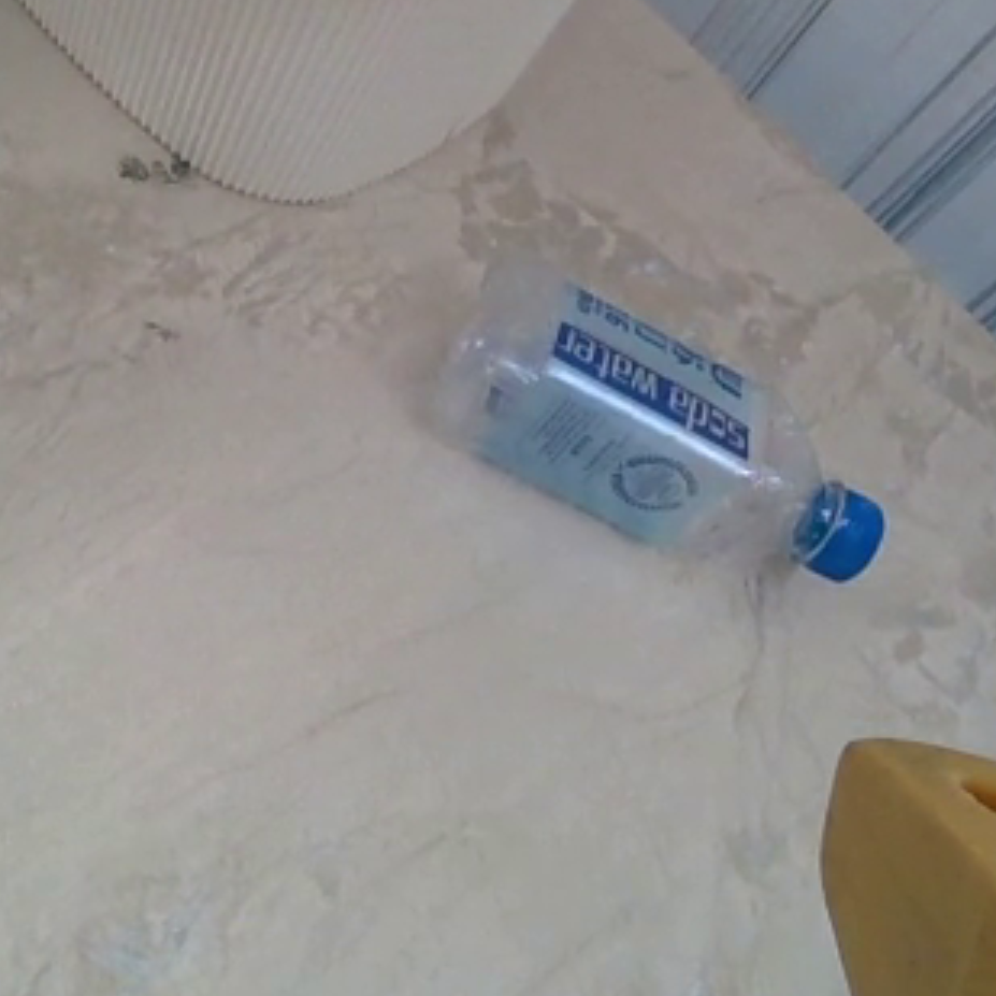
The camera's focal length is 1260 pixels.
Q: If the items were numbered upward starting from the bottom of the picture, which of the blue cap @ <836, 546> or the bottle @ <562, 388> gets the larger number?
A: the bottle
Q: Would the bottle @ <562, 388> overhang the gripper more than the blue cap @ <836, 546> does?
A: yes
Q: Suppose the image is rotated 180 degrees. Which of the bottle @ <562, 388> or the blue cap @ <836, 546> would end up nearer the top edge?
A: the blue cap
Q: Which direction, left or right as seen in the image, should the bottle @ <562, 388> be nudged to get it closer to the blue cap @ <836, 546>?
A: right
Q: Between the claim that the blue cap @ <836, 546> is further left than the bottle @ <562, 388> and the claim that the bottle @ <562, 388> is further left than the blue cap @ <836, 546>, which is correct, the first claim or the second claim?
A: the second claim
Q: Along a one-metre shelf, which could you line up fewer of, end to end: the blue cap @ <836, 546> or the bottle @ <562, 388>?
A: the bottle
